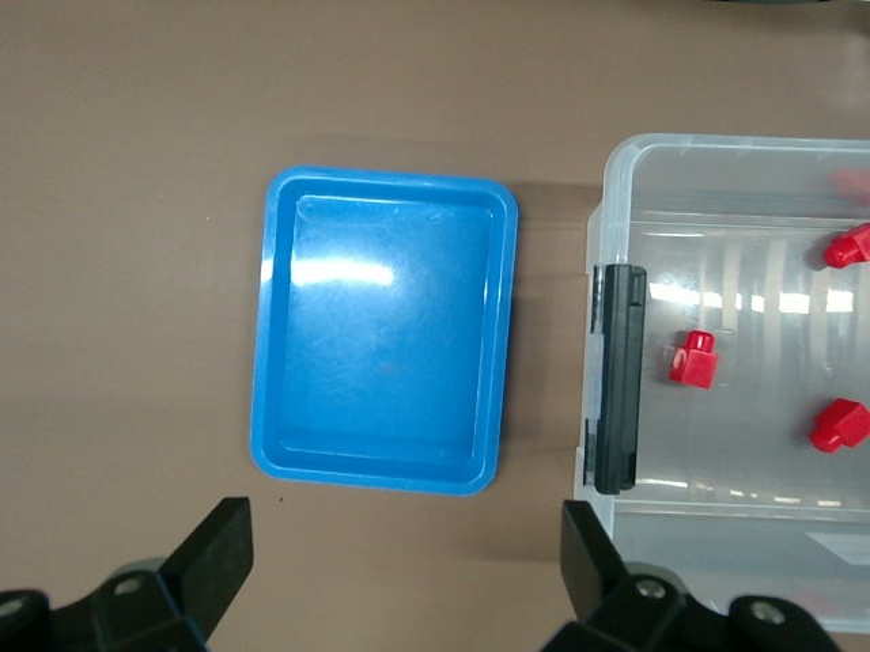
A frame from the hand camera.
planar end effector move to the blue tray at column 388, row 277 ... Left by 46 millimetres, up by 85 millimetres
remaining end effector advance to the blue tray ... 422 millimetres
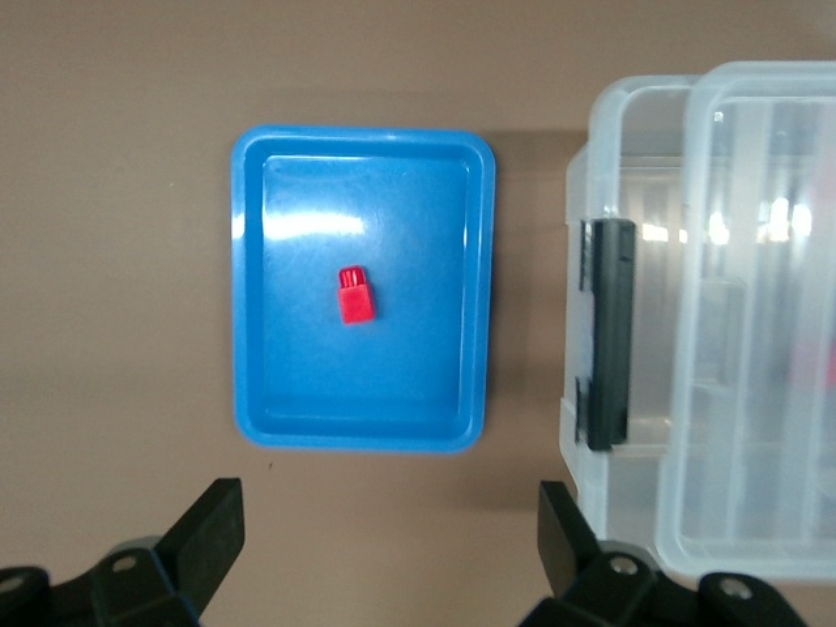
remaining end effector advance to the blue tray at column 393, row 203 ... 385 millimetres
